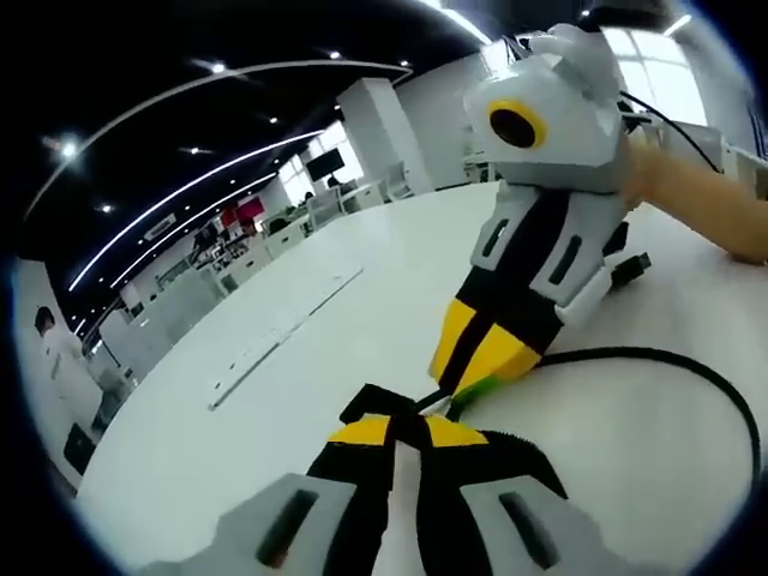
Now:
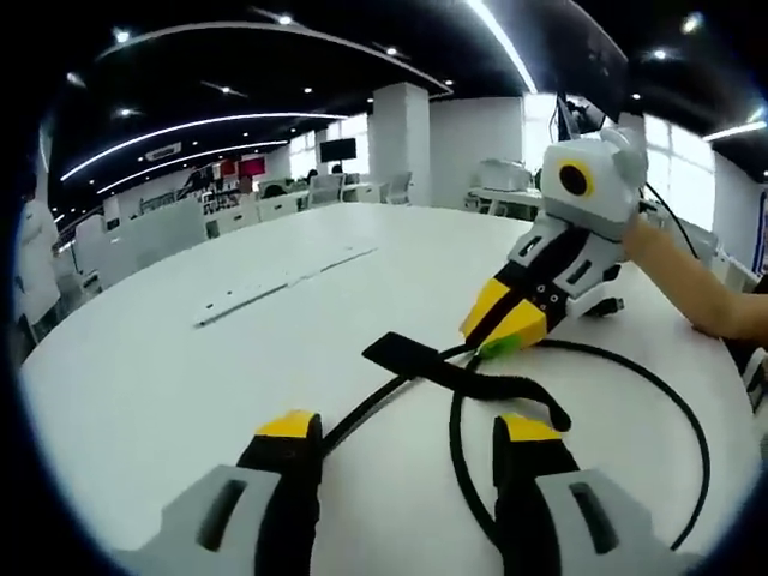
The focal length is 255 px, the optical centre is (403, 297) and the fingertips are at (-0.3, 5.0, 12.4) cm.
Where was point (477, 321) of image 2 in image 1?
[444, 361]
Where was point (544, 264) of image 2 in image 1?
[516, 261]
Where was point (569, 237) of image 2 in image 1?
[542, 209]
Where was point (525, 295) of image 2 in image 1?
[496, 316]
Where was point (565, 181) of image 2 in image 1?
[503, 133]
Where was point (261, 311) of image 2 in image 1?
[260, 378]
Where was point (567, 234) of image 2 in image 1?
[539, 206]
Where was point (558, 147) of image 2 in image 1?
[483, 89]
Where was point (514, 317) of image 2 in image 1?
[485, 352]
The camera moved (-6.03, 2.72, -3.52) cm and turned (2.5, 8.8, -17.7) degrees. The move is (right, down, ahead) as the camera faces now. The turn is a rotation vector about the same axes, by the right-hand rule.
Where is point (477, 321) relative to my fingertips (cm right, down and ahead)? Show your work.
In image 1: (444, 361)
Lens distortion: small
With the camera's turn undone = (444, 361) rotated by (-2.5, -8.8, 17.7) degrees = (382, 376)
Disparity in x = 382 - 477 = -95 px
Pixels from centre = 382 - 403 = -21 px
Depth = (focal length × move right - pixels from centre × move ahead) / disparity = (255 × (-6.03) - (-21) × (-3.52)) / (-95) = (-1537.65 - 73.92) / (-95) = -1611.57 / (-95) = 17.0 cm
Right of the camera ≈ 5.1 cm
Down from the camera ≈ 1.6 cm
From the fingertips = (right, down, depth) - fingertips = (5.1, 1.6, 17.0) - (-0.3, 5.0, 12.4) = (5.4, -3.4, 4.6) cm
Is that point where the fingertips would close? no
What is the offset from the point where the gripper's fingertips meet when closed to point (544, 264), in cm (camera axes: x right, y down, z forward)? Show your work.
In image 1: (516, 261)
Lens distortion: too large to triangulate
Depth by eye ≈ 16.1 cm
Right of the camera ≈ 10.1 cm
Down from the camera ≈ -2.3 cm
From the fingertips = (right, down, depth) - fingertips = (10.1, -2.3, 16.1) - (-0.3, 5.0, 12.4) = (10.4, -7.3, 3.7) cm
Is that point where the fingertips would close? no
